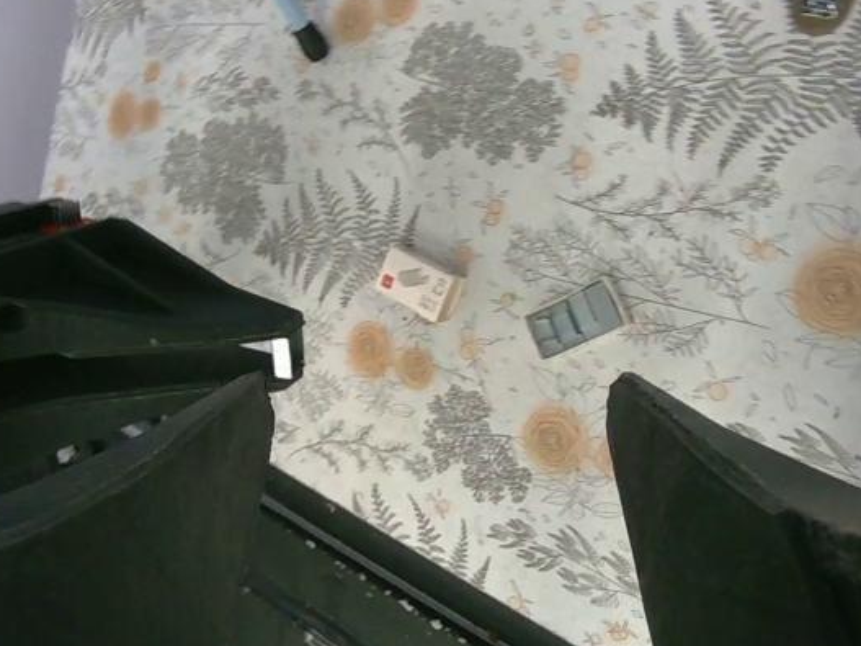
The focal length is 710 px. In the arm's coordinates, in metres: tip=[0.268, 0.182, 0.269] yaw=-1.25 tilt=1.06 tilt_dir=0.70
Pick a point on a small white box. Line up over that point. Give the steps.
Small white box: at (417, 285)
Spot straight below the gripper: (721, 363)
Error right in the picture: about -0.179 m
Error up in the picture: about 0.050 m
Picture right, in the arm's axes = (cos(yaw), sin(yaw)) = (cos(-1.25), sin(-1.25)) = (0.315, -0.949)
Picture up, in the arm's axes = (-sin(yaw), cos(yaw)) = (0.949, 0.315)
Move = error right * picture right + error up * picture up = -0.179 * (0.315, -0.949) + 0.050 * (0.949, 0.315) = (-0.009, 0.186) m
Goal = tip + move = (0.268, 0.182) + (-0.009, 0.186) = (0.259, 0.368) m
Distance to move = sqrt((-0.009)^2 + 0.186^2) = 0.186 m
Lined up to begin with (within 0.02 m)? 0.186 >= 0.02, so no
